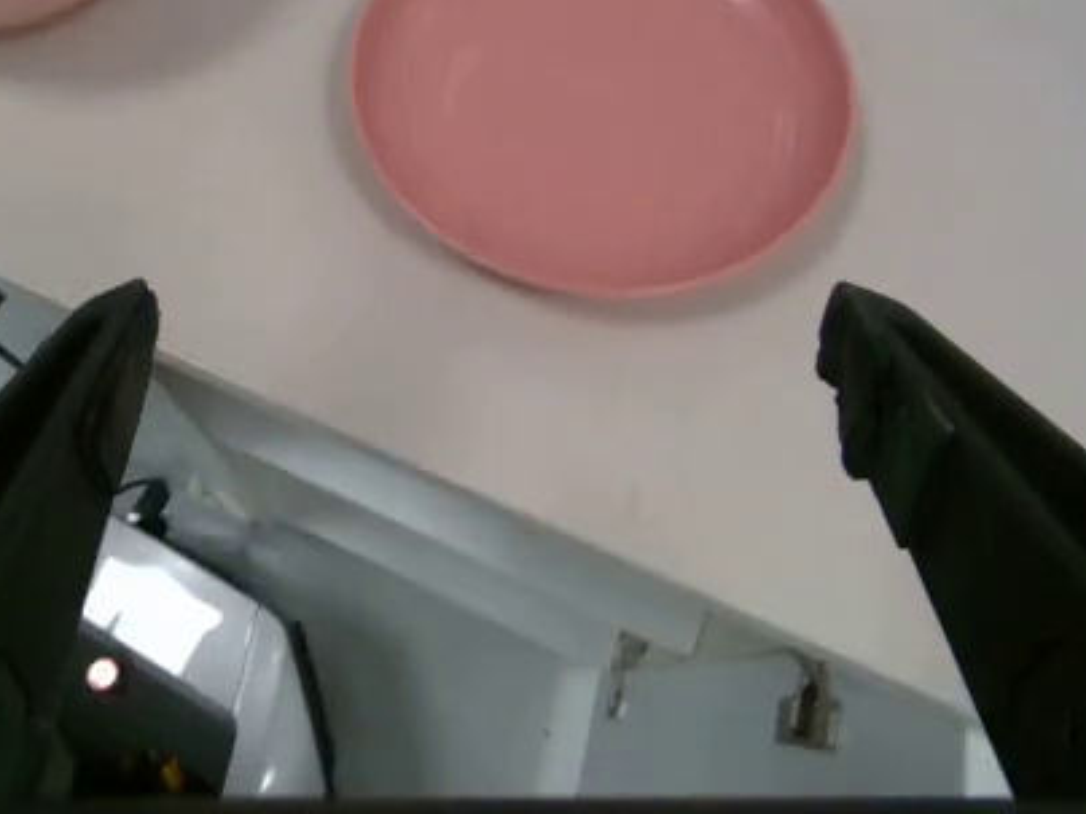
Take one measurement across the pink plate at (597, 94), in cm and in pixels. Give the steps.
Actual size ≈ 16.9 cm
Edges: (356, 94), (850, 94)
Size in pixels = 850 - 356 = 494 px
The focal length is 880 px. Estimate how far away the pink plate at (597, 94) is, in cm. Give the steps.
Depth = focal length × actual size / size in pixels = 880 × 16.9 / 494 = 30.1 cm
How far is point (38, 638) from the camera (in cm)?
8.4
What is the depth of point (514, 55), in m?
0.330
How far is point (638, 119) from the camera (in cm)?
31.9
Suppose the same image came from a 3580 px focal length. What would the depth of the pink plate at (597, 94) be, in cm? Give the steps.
Depth = focal length × actual size / size in pixels = 3580 × 16.9 / 494 = 122.5 cm
